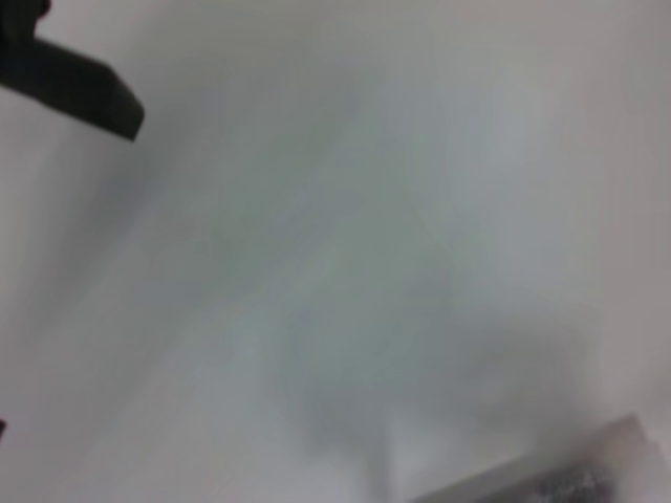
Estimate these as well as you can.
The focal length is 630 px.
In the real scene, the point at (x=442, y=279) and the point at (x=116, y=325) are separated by 11.9 centimeters, point to point.
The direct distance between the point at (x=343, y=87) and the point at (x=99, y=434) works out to 15.2 centimeters.
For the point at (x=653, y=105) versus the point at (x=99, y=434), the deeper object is the point at (x=99, y=434).
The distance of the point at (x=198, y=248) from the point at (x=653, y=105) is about 15.5 centimeters.
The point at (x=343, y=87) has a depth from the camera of 21.5 centimeters.
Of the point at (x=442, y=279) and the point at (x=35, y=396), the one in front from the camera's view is the point at (x=442, y=279).
